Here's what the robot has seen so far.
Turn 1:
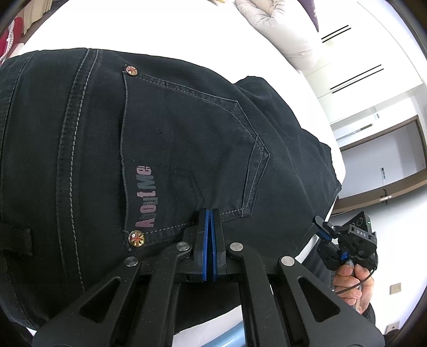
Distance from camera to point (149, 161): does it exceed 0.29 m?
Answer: No
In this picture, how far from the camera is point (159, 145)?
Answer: 0.135 m
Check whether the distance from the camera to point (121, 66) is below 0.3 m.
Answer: Yes
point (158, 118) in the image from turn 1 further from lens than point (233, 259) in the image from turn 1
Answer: Yes
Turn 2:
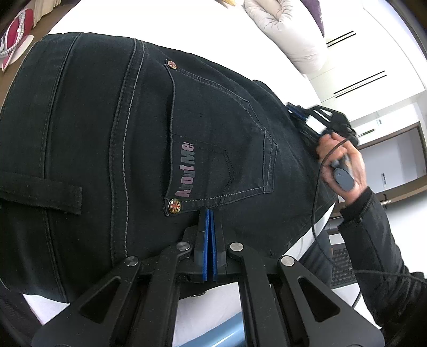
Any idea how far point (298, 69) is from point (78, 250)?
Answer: 1.377 m
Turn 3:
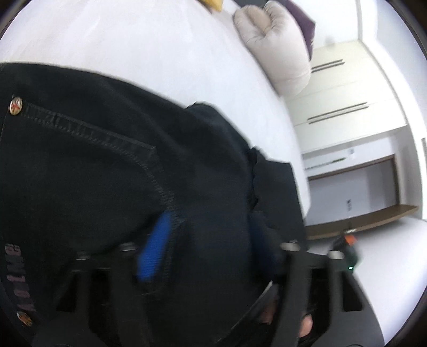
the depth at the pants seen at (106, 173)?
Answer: 0.094 m
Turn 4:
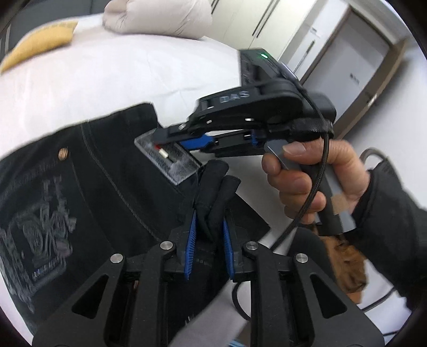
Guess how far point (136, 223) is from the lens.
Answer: 0.151 m
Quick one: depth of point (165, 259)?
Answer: 0.070 m
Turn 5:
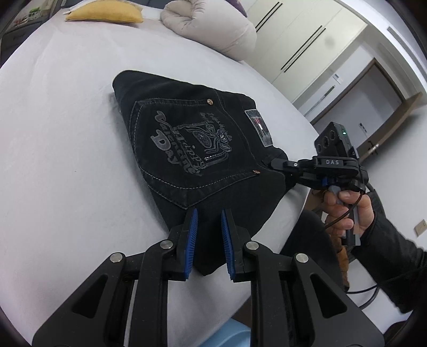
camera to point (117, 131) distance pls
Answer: 0.138 m
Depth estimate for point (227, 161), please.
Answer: 0.180 m
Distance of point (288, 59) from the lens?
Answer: 1.835 m
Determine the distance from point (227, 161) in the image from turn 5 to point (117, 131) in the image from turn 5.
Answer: 0.121 m
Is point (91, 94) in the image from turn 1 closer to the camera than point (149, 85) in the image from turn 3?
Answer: Yes
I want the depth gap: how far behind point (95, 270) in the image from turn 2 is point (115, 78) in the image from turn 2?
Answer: 0.026 m
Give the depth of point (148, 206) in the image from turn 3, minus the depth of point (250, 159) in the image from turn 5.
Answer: -0.084 m
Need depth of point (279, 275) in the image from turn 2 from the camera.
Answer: 0.064 m
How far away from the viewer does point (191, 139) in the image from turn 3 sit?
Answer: 0.165 m
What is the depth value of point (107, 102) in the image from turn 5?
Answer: 0.149 m
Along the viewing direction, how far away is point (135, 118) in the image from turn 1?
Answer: 0.122 m
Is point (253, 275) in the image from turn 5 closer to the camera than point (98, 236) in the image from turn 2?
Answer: Yes
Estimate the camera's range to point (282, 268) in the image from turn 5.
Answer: 0.064 m
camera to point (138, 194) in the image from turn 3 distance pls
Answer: 0.109 m
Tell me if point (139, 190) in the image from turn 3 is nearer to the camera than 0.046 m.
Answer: No
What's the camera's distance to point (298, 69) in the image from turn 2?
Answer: 0.902 m
